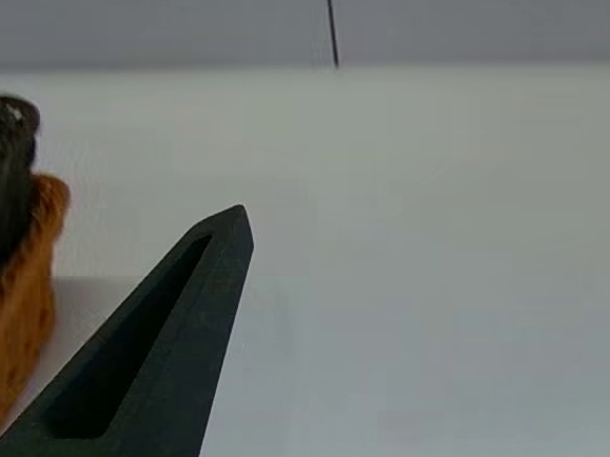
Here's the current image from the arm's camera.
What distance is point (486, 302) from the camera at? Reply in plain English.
Roughly 43.6 centimetres from the viewpoint.
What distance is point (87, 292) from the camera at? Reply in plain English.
Roughly 49.9 centimetres from the viewpoint.
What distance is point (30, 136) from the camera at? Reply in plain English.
Roughly 42.1 centimetres from the viewpoint.
